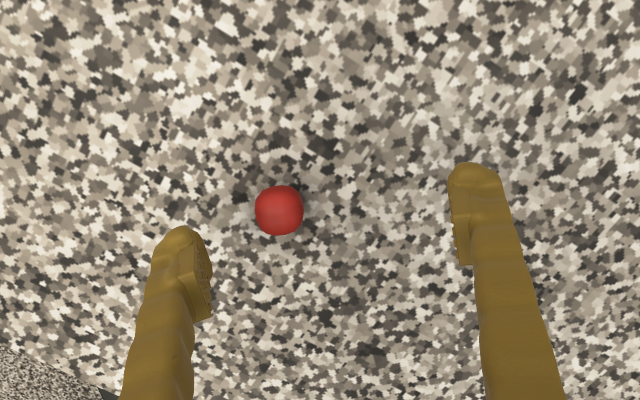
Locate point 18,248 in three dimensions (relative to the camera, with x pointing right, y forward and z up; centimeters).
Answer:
(-15.1, 21.7, -2.4)

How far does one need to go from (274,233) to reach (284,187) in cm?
2.1

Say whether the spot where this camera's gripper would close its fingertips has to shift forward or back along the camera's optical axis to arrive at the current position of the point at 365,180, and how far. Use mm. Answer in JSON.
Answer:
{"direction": "forward", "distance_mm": 31}

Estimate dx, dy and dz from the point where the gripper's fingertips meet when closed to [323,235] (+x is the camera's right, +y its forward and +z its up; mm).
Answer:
(0, 41, -9)

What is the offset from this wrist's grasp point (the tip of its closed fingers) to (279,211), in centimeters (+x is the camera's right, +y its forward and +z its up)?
(-2.0, 1.3, 0.4)

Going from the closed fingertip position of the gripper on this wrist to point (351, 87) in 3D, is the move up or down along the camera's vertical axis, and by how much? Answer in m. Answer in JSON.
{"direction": "up", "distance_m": 0.059}

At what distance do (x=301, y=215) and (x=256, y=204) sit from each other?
0.021 m

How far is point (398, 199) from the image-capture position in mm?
208

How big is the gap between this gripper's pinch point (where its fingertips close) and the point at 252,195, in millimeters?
50

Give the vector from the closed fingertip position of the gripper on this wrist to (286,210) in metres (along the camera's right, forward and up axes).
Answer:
(-0.017, 0.014, 0.004)

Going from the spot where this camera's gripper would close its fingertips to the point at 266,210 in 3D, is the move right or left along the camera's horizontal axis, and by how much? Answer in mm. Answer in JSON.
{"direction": "left", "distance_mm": 25}

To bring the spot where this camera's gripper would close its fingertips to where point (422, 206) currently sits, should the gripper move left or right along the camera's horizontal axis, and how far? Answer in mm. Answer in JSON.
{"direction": "right", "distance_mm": 48}

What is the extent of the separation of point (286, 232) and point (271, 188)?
0.021m

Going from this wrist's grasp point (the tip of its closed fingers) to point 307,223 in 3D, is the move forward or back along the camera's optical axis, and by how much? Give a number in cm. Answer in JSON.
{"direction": "forward", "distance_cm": 3.9}

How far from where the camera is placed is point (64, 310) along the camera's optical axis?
0.752ft

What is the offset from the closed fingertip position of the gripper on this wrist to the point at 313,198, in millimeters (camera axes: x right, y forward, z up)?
(-5, 34, 10)

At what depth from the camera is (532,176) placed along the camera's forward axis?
0.669 feet

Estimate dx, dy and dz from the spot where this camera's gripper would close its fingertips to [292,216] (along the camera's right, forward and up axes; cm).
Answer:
(-1.4, 1.5, 0.2)

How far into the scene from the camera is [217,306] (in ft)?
0.749

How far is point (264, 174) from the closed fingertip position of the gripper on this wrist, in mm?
47
